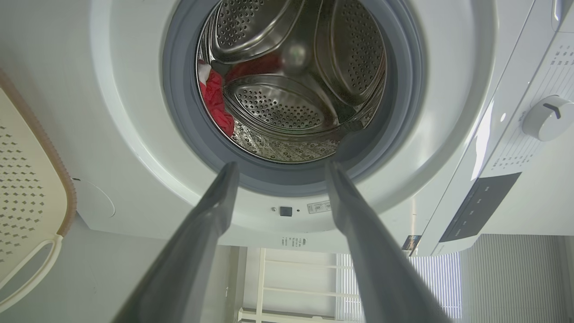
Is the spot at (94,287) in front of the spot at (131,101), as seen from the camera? no
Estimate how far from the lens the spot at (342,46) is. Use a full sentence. The z-distance from the camera to the spot at (342,46) is 58.9 centimeters.
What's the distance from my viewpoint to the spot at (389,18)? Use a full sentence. Seen from the camera, the spot at (389,18) lies at a depth of 23.9 centimeters.
